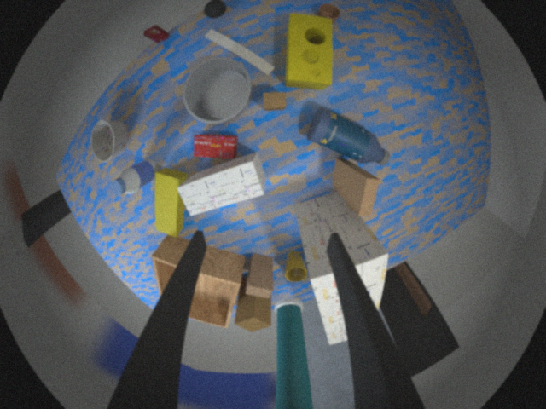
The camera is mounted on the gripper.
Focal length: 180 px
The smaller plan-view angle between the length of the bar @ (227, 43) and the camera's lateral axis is 40 deg.
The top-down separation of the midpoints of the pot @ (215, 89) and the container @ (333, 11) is 24.7 cm.
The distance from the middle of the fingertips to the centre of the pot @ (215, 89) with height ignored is 14.7 cm.
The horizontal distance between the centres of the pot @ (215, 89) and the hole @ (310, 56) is 14.6 cm.
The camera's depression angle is 64 deg.
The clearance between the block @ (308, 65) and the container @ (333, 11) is 2.3 cm.
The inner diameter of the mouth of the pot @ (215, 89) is 9.7 cm.
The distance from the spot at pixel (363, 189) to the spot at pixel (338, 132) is 9.4 cm.
